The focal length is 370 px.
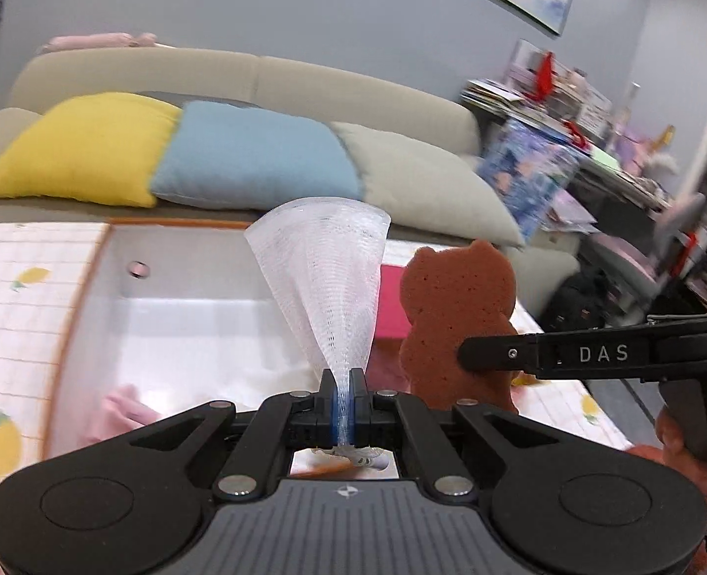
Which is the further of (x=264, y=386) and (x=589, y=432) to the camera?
(x=589, y=432)

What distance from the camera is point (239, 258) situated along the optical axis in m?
0.427

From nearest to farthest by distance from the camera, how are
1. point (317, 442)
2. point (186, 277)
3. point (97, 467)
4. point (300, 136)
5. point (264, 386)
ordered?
point (97, 467) < point (317, 442) < point (264, 386) < point (186, 277) < point (300, 136)

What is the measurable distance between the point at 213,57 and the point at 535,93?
150.1cm

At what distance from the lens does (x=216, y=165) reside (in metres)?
0.616

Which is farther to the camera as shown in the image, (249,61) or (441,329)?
(249,61)

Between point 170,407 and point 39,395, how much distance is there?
0.499 ft

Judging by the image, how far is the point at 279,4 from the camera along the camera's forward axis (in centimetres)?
110.3

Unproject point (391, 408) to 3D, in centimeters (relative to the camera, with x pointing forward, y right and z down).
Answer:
(10.6, 1.2, 3.6)

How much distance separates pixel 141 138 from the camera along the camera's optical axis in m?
0.609

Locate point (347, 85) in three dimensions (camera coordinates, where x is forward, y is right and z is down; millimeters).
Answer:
(1263, -20, -776)

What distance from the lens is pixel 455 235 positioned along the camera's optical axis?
0.825 meters

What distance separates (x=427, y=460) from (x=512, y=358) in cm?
12.2

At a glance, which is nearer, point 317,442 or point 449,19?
point 317,442

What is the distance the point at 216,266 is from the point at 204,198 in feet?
0.839

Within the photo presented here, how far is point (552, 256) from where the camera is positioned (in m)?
1.040

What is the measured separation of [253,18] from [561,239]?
1.382 meters

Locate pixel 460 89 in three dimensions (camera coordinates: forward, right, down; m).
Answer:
(1.553, 0.523, -0.960)

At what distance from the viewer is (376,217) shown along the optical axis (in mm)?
203

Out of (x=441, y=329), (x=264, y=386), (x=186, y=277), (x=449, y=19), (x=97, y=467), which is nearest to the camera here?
(x=97, y=467)

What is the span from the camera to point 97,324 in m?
0.304

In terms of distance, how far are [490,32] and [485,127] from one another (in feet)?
1.679

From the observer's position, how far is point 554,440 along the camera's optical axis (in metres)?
0.071
